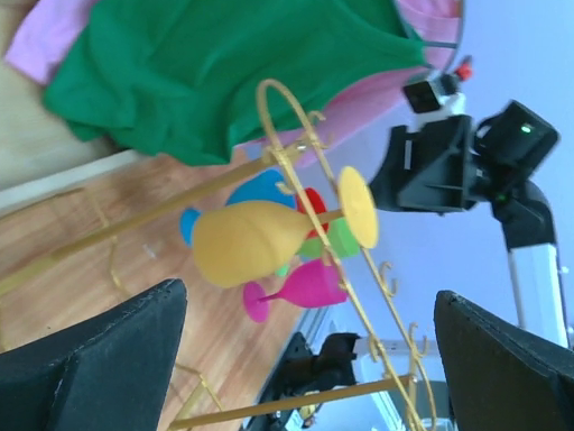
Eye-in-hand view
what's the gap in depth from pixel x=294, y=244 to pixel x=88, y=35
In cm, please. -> 15.8
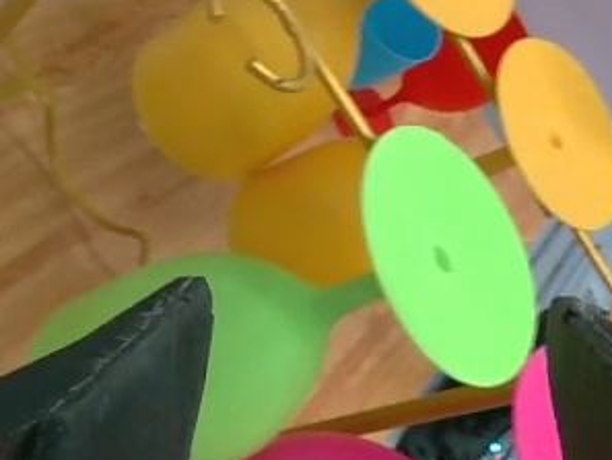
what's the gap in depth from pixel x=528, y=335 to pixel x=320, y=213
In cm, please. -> 11.9
